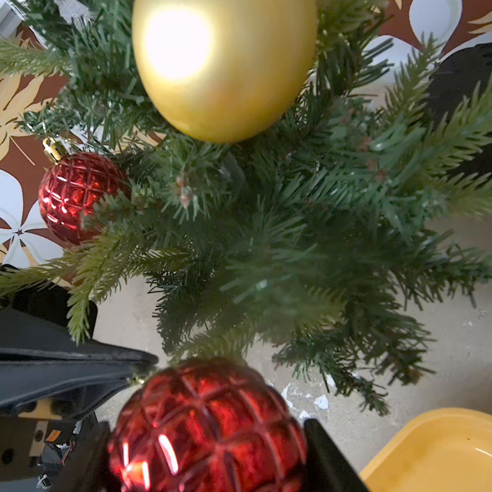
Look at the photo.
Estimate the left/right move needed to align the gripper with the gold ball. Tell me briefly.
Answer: 0.5 cm to the right.
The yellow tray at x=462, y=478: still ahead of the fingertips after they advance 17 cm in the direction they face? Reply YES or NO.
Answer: NO
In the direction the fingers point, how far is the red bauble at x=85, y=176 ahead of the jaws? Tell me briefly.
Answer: 11.2 cm.
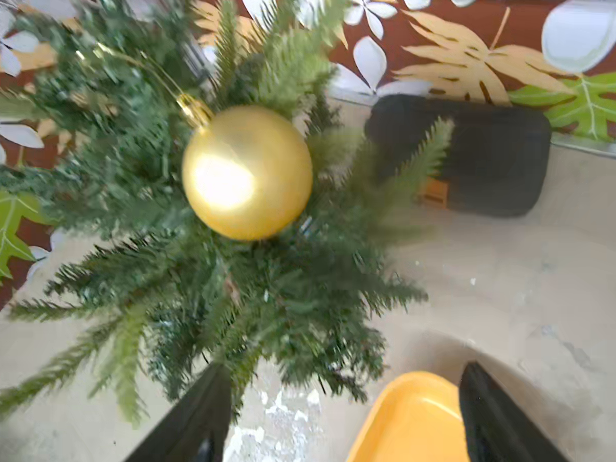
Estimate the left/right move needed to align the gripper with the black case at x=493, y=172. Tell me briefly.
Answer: 18.3 cm to the right.
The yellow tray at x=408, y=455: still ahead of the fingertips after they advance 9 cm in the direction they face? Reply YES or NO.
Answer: YES
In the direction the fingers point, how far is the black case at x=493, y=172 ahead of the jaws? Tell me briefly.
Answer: 32.9 cm.
